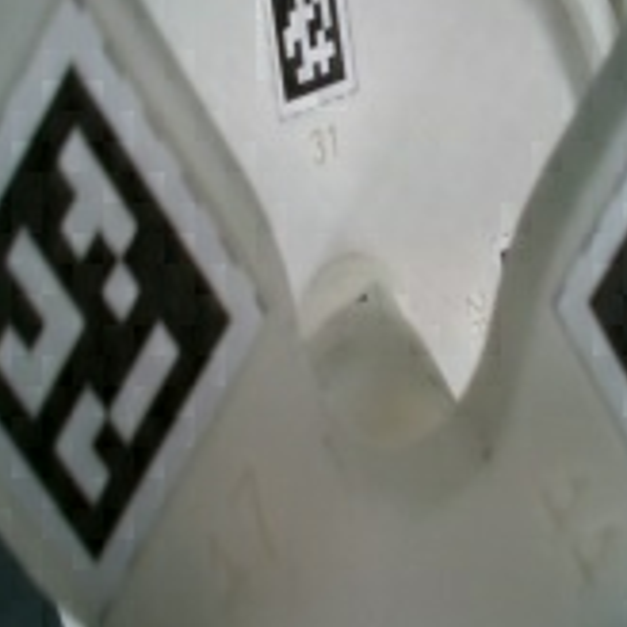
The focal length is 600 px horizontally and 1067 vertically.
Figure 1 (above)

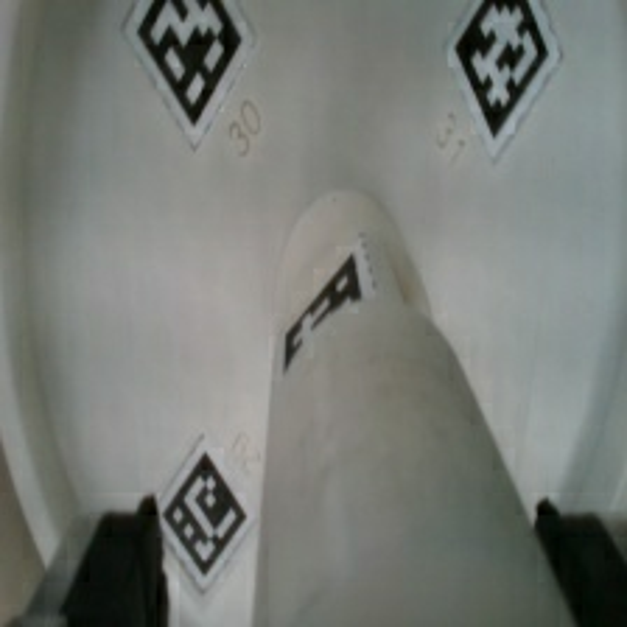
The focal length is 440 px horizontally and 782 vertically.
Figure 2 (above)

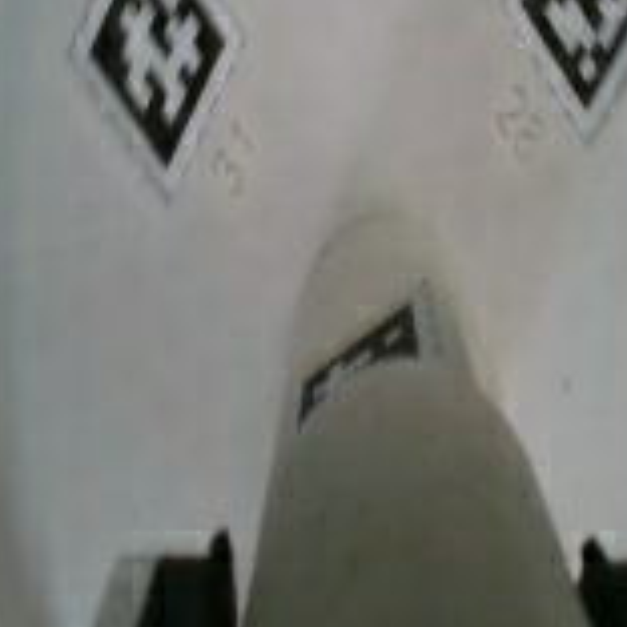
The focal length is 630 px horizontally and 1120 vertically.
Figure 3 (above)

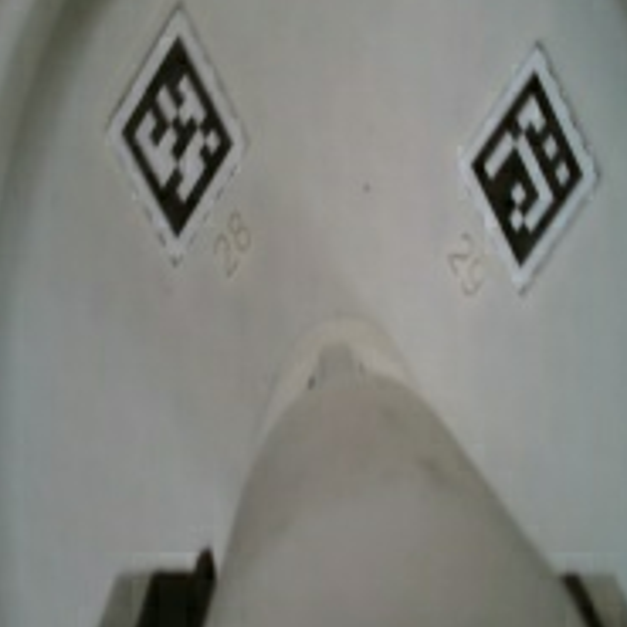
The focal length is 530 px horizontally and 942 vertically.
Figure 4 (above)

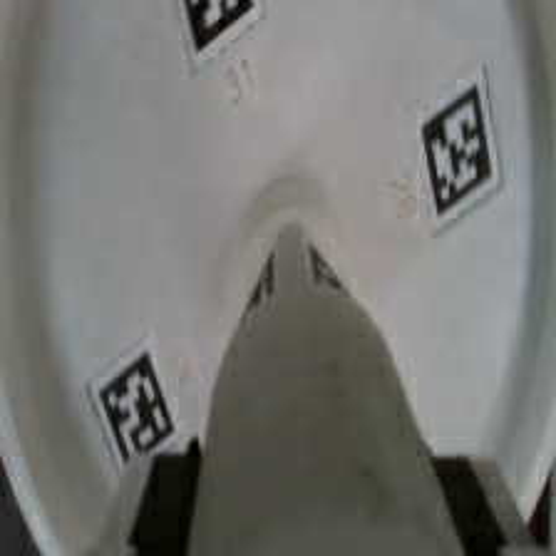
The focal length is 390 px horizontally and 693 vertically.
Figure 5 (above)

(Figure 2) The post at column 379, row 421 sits 6.0 centimetres from the camera.
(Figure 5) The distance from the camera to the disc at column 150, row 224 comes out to 13.5 centimetres.
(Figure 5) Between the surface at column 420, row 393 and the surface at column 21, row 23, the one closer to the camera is the surface at column 21, row 23.
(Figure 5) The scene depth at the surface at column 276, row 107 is 13.0 centimetres.
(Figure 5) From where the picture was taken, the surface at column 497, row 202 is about 13.9 centimetres away.
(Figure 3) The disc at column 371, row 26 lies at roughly 13.0 centimetres from the camera.
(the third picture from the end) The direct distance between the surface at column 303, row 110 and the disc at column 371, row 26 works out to 1.7 centimetres.
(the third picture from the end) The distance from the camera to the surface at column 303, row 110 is 13.4 centimetres.
